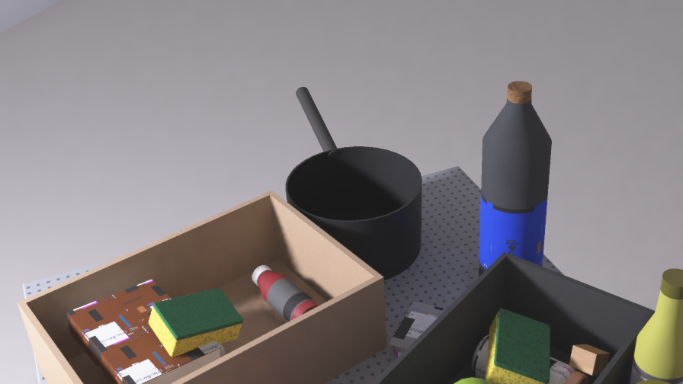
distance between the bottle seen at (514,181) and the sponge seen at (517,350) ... 223 millimeters
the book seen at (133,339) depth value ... 1116 millimeters
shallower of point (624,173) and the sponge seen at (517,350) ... the sponge seen at (517,350)
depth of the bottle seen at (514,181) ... 1175 millimeters
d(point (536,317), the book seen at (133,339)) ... 510 millimeters
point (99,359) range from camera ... 1105 millimeters
